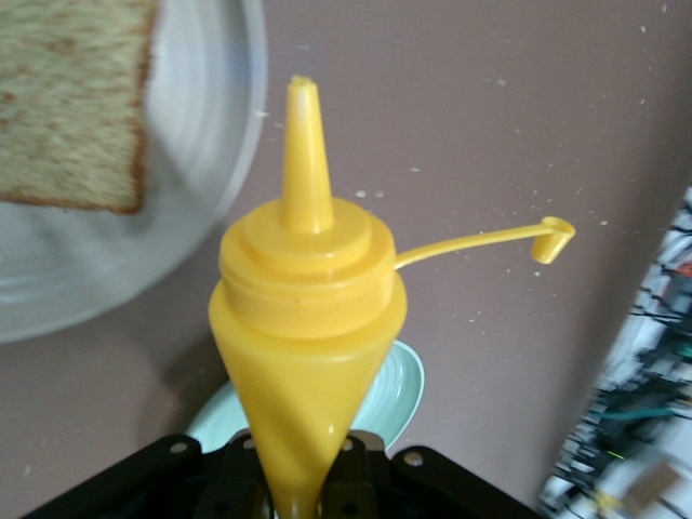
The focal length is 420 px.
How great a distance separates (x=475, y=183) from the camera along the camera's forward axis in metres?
0.292

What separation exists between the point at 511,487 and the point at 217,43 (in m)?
0.868

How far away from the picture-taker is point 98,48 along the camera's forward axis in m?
0.132

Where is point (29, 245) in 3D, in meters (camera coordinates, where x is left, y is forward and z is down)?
(0.132, 0.172, -0.006)

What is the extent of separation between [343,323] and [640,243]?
507 mm

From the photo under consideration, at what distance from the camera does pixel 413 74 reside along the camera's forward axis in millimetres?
225

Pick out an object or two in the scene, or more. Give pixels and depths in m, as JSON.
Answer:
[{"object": "yellow bottle", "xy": [307, 325], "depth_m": 0.098}]

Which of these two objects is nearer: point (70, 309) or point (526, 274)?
point (70, 309)

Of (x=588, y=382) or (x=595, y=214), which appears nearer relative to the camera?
(x=595, y=214)

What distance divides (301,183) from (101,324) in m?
0.167

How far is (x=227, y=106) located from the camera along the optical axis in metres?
0.169

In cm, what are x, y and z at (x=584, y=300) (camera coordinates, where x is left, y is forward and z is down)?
(-27.3, 48.2, 4.5)

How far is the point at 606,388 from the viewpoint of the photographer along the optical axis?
66.0 cm

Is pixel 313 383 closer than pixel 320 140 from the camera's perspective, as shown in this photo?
Yes

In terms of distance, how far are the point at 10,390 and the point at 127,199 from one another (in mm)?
129

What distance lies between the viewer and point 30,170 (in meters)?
0.146

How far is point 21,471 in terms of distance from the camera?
23.8cm

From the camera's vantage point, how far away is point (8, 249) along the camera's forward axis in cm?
16.8
